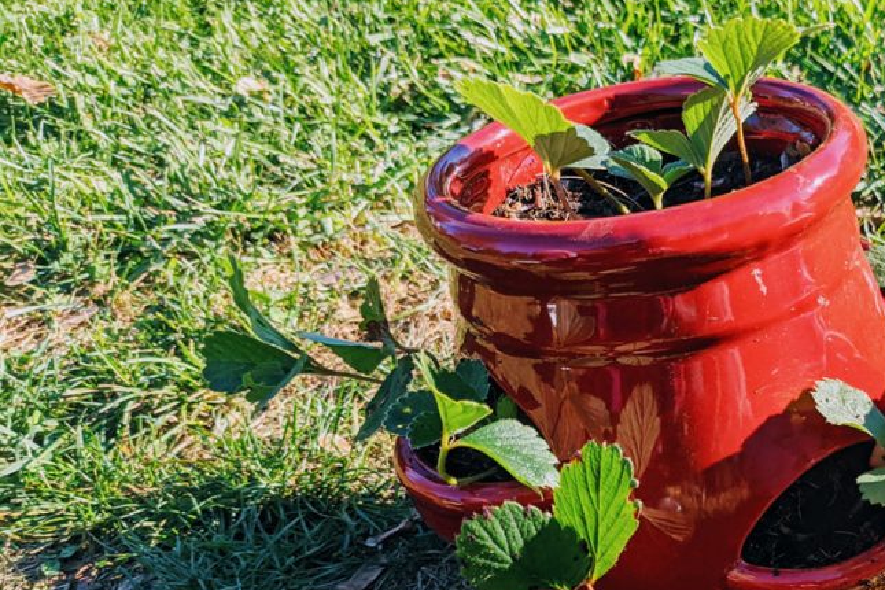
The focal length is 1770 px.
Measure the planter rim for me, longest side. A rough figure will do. About 176 mm
